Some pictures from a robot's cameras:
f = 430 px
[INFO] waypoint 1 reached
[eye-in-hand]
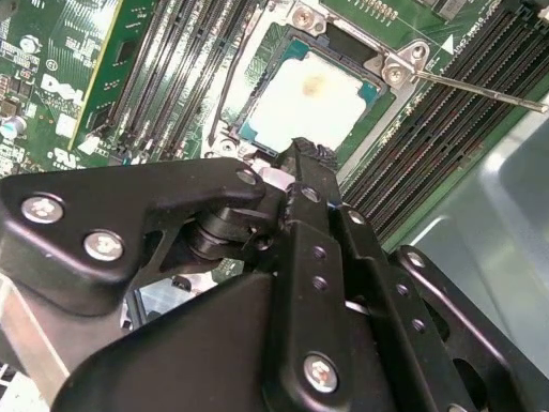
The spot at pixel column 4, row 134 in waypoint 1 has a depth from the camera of 20.3 centimeters.
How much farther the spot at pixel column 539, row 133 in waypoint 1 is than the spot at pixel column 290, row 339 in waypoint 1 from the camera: 12.6 centimeters.
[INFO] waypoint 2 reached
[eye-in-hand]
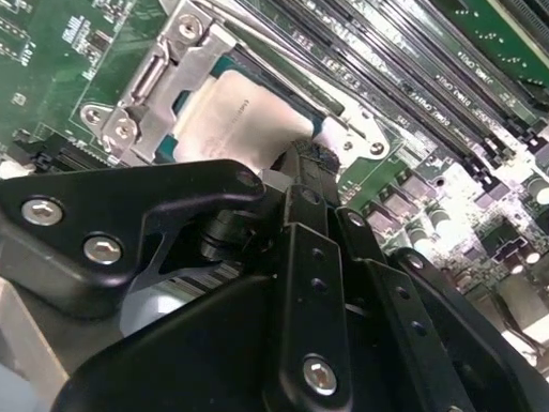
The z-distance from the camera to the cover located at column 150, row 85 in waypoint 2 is 14.7 centimeters.
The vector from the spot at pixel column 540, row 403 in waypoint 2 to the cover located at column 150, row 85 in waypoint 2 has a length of 14.1 centimeters.
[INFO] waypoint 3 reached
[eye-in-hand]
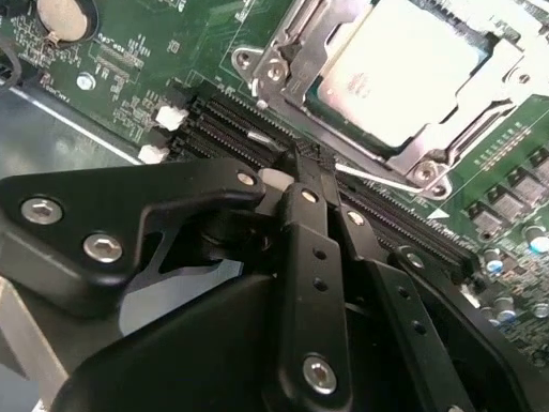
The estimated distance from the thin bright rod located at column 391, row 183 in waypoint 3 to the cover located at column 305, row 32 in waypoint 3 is 7.0 centimeters.
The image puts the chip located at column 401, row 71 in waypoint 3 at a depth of 14.1 centimeters.
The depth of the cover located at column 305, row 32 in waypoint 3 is 14.2 centimeters.
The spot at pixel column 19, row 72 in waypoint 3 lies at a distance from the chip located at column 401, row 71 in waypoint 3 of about 14.4 centimeters.
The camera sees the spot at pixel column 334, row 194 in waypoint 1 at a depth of 14.0 centimeters.
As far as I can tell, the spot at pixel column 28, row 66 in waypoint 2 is 15.0 centimeters from the camera.
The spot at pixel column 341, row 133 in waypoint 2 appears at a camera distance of 15.4 centimeters.
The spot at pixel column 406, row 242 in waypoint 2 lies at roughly 19.1 centimeters from the camera.
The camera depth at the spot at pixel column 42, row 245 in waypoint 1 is 6.3 centimeters.
